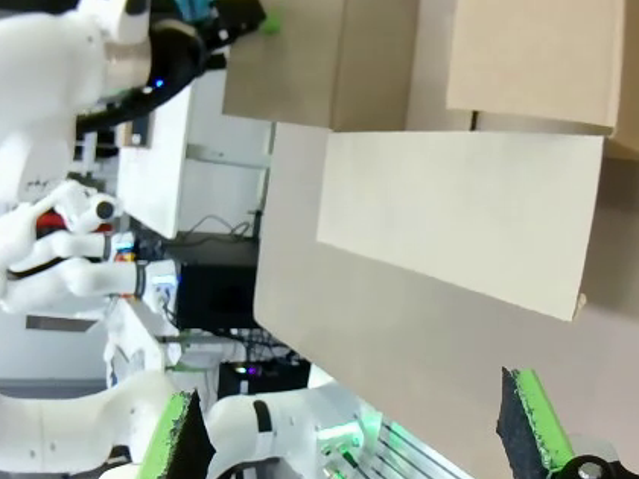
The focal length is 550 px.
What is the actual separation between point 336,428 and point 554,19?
71.8 cm

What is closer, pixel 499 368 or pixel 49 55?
pixel 49 55

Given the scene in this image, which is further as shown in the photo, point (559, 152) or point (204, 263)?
point (204, 263)

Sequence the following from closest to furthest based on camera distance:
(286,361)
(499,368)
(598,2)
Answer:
(598,2) → (499,368) → (286,361)

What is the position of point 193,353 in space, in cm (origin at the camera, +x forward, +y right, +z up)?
(240.2, -56.4, -50.7)

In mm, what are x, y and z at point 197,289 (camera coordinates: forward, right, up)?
(1855, -419, -169)

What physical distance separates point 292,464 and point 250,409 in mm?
142

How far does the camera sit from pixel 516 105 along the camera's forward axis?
1.160 feet

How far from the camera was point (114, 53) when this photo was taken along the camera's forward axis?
16.56 inches

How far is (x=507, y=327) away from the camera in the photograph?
509mm

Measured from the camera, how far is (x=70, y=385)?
5.108 m

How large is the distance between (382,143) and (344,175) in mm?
66

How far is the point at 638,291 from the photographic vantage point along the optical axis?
391 mm

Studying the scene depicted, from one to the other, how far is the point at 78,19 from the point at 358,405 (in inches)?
27.87

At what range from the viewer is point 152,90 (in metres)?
0.484

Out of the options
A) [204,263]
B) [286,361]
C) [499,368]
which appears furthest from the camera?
[286,361]

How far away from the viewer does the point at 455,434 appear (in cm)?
55.4

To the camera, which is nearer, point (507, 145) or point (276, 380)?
point (507, 145)

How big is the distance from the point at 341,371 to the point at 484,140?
433 millimetres

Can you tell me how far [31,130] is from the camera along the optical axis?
0.396 meters

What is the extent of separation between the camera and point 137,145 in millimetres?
2057

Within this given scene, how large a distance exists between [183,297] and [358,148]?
139.7cm

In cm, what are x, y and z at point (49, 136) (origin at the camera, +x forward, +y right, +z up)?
(40.9, -21.9, 8.6)
